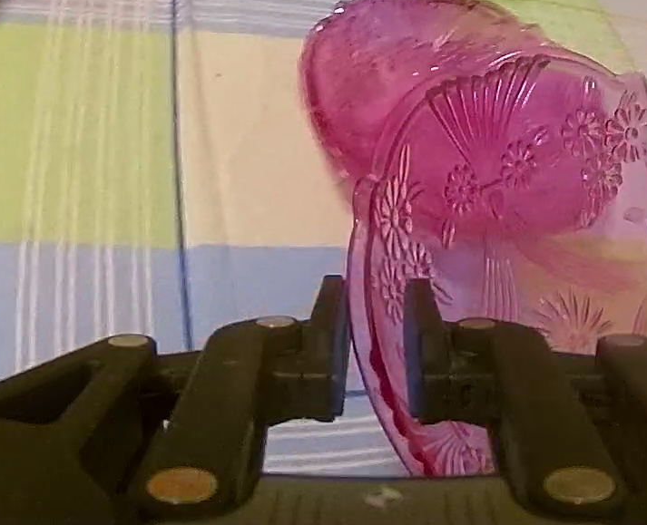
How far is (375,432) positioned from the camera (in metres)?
0.29

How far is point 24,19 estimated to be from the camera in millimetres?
359

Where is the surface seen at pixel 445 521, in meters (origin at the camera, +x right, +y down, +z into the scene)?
(0.011, 0.025, 0.061)

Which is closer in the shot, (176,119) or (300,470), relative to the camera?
(300,470)

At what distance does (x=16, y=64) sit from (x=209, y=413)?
33.0 centimetres

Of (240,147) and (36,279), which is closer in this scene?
(36,279)

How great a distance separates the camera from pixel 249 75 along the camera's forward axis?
377mm

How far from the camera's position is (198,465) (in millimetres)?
70

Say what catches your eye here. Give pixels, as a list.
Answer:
- pink glass plate [590,225]

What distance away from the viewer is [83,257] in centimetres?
30.2

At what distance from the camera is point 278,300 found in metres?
0.31

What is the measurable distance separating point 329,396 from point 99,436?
37 mm

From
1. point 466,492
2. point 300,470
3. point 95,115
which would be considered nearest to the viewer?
point 466,492

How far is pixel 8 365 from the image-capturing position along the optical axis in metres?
0.27

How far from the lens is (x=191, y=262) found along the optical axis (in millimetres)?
313

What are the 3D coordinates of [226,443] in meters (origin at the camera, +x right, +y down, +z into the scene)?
(-0.011, 0.021, 0.074)

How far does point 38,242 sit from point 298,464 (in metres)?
0.15

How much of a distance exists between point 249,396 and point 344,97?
0.874ft
